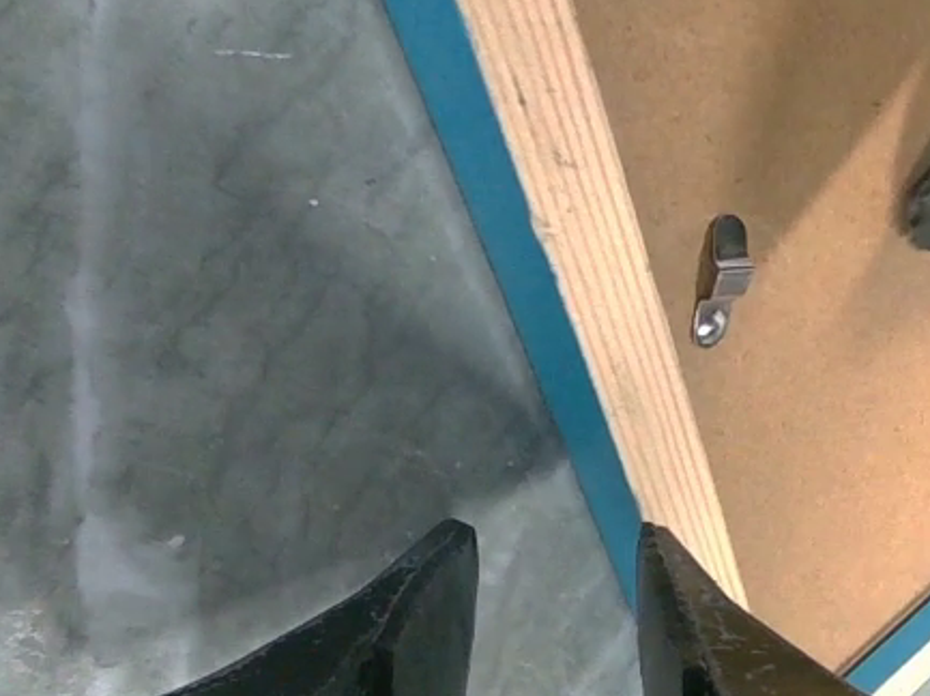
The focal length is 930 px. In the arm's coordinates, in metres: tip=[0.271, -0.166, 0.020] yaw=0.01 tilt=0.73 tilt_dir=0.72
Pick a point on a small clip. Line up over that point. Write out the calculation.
Small clip: pixel (722, 280)
Going straight down, the gripper lands at: (508, 502)
Error right in the image ~ 0.032 m
Error up in the image ~ 0.039 m
Image right, in the arm's axes = (cos(yaw), sin(yaw)) = (cos(0.01), sin(0.01)) = (1.000, 0.010)
Image up, in the arm's axes = (-sin(yaw), cos(yaw)) = (-0.010, 1.000)
Move = error right * image right + error up * image up = 0.032 * (1.000, 0.010) + 0.039 * (-0.010, 1.000) = (0.032, 0.039) m
Goal = tip + move = (0.271, -0.166) + (0.032, 0.039) = (0.303, -0.127) m
Distance to move = sqrt(0.032**2 + 0.039**2) = 0.050 m
Lined up before moving (within 0.02 m)? 0.050 >= 0.02, so no
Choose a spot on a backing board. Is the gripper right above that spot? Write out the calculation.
Backing board: pixel (840, 80)
Going straight down, the gripper lands at: (508, 502)
Error right in the image ~ 0.059 m
Error up in the image ~ 0.067 m
Image right, in the arm's axes = (cos(yaw), sin(yaw)) = (cos(0.01), sin(0.01)) = (1.000, 0.010)
Image up, in the arm's axes = (-sin(yaw), cos(yaw)) = (-0.010, 1.000)
Move = error right * image right + error up * image up = 0.059 * (1.000, 0.010) + 0.067 * (-0.010, 1.000) = (0.058, 0.068) m
Goal = tip + move = (0.271, -0.166) + (0.058, 0.068) = (0.329, -0.098) m
Distance to move = sqrt(0.058**2 + 0.068**2) = 0.089 m
Lined up (within 0.02 m)? 0.089 >= 0.02, so no
